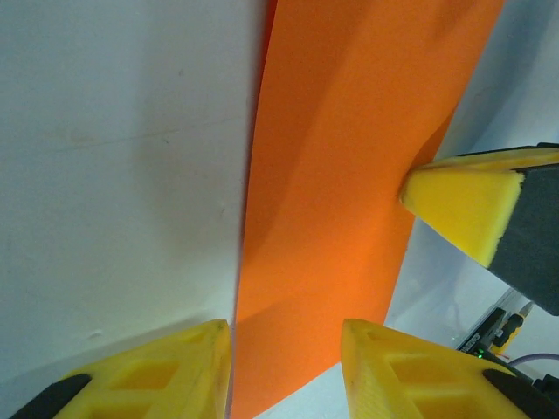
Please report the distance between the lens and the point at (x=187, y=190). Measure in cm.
7.7 centimetres

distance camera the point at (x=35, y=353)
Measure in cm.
6.9 centimetres

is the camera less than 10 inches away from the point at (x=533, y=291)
yep

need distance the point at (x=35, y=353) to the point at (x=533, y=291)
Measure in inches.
5.8 inches

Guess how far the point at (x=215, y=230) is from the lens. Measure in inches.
3.4 inches

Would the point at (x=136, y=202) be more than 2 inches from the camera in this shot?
yep

